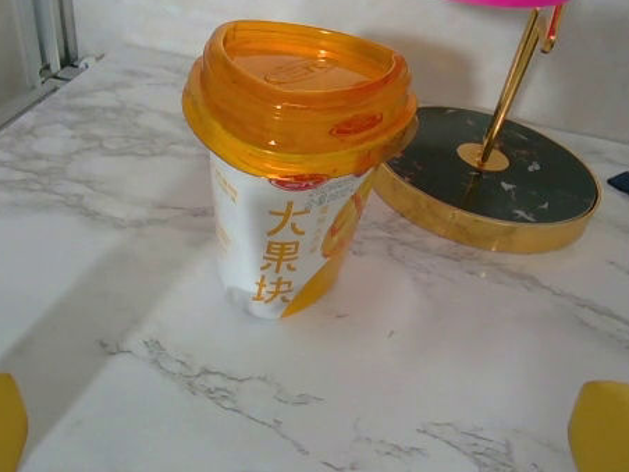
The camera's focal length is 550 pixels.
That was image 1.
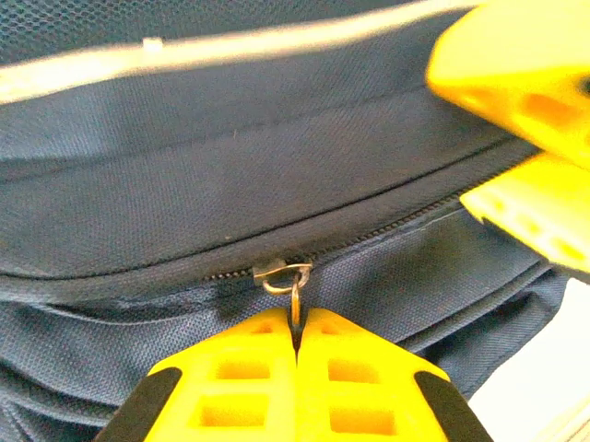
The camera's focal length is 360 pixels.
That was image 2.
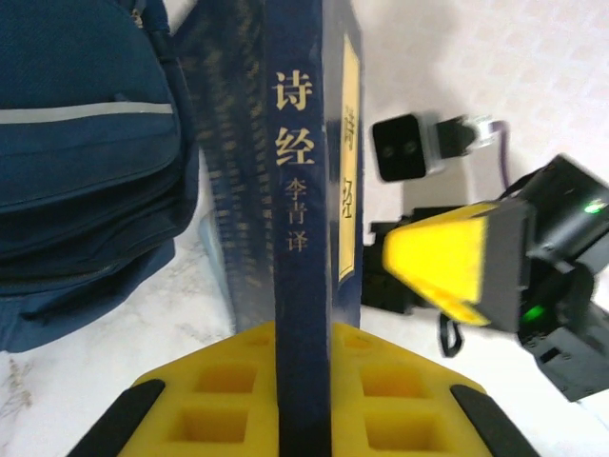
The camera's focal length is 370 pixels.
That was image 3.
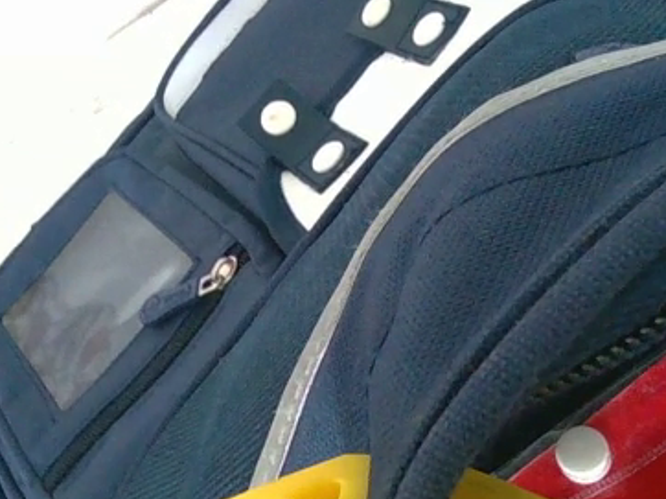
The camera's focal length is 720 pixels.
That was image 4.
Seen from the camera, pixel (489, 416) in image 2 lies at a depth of 10 inches.
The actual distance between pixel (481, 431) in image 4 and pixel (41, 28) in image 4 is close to 19 inches.
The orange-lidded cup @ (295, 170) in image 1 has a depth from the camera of 7 inches.
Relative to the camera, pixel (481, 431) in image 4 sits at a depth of 3 inches.
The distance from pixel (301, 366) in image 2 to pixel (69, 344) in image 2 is 2 inches.
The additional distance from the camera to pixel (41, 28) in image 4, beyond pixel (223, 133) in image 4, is 7 inches.
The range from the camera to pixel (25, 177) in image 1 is 12 inches.
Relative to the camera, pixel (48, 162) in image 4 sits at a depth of 19 inches.
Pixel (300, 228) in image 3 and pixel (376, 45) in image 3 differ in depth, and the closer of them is pixel (300, 228) in image 3.
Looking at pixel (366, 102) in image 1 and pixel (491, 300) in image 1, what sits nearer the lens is pixel (366, 102) in image 1.
